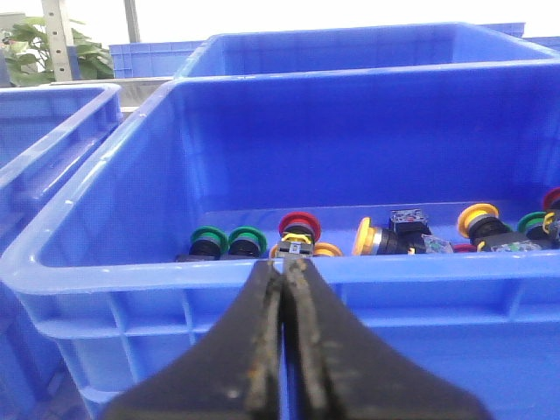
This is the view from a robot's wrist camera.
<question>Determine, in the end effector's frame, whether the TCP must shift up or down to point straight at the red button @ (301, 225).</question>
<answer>Down.</answer>
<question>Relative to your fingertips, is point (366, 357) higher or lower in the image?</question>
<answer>Lower.</answer>
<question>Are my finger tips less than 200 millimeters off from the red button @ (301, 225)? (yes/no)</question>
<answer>No.</answer>
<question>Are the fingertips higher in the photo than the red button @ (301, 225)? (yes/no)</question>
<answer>No.</answer>
